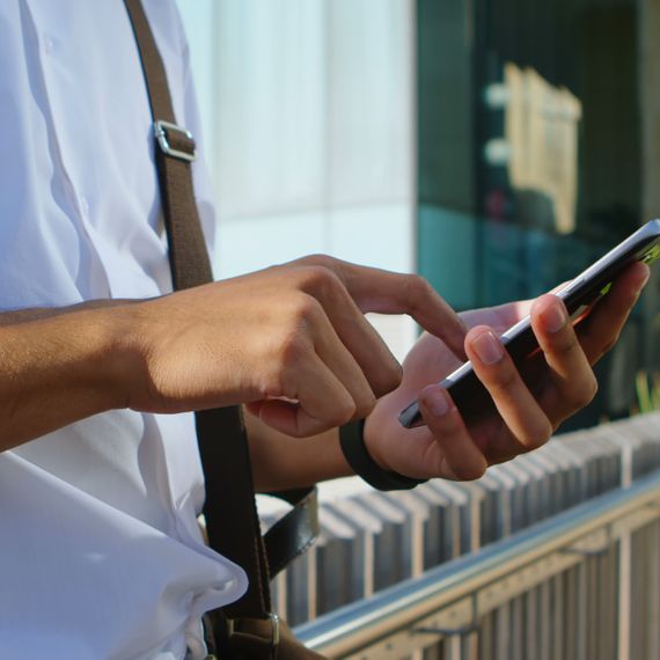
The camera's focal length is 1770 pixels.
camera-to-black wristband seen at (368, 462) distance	861 mm
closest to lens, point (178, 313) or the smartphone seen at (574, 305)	Point (178, 313)
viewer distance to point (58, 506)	676 mm
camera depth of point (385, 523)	1136 mm
